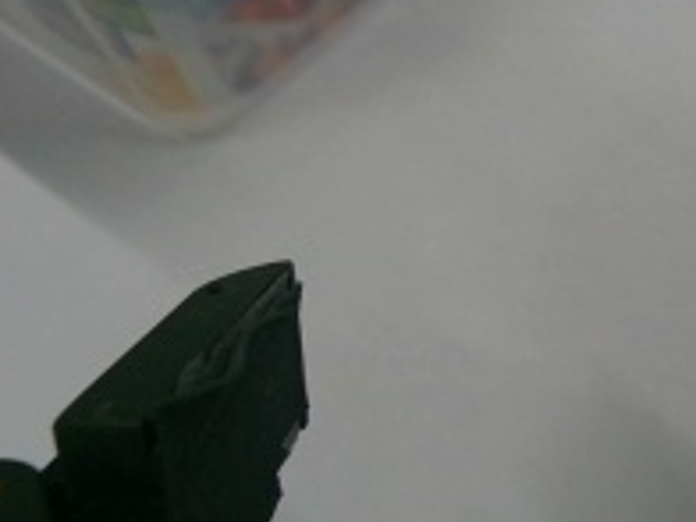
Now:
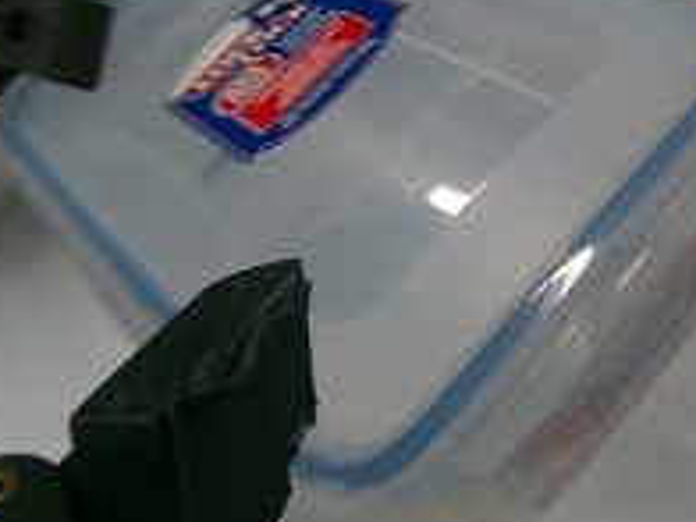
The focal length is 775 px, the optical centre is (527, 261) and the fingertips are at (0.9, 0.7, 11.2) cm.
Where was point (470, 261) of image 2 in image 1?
out of view
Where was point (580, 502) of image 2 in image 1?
[289, 102]
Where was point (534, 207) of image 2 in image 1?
out of view
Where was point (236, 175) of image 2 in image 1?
out of view
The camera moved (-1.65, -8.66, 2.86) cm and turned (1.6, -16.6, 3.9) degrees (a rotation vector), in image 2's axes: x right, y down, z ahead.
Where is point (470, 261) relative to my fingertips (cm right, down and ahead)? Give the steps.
Same point in image 1: out of view, so can't triangulate
Estimated depth ≈ 13.4 cm
Right of the camera = (x − centre x) × depth / focal length = (470 − 527) × 13.4 / 775 = -1.0 cm
Down from the camera = (y − centre y) × depth / focal length = (261 − 261) × 13.4 / 775 = 0.0 cm
From the fingertips = (right, down, depth) − fingertips = (-1.0, 0.0, 13.4) − (0.9, 0.7, 11.2) = (-1.9, -0.7, 2.2) cm
Is that point where the fingertips would close? no
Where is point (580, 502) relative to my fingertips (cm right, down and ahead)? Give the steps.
Same point in image 1: (289, 102)
Lens distortion: small
With the camera's turn undone = (289, 102) rotated by (-1.6, 16.6, -3.9) degrees = (512, 140)
Parallax in y = 140 − 502 = -362 px
Pixels from centre = 140 − 261 = -121 px
Depth = (focal length × move down − pixels from centre × move ahead) / parallax = (775 × (-8.66) − (-121) × 2.86) / (-362) = (-6711.5 − (-346.06)) / (-362) = -6365.44 / (-362) = 17.6 cm
Right of the camera = (x − centre x) × depth / focal length = (580 − 527) × 17.6 / 775 = 1.2 cm
Down from the camera = (y − centre y) × depth / focal length = (502 − 261) × 17.6 / 775 = 5.5 cm
From the fingertips = (right, down, depth) − fingertips = (1.2, 5.5, 17.6) − (0.9, 0.7, 11.2) = (0.3, 4.8, 6.4) cm
Is that point where the fingertips would close? no
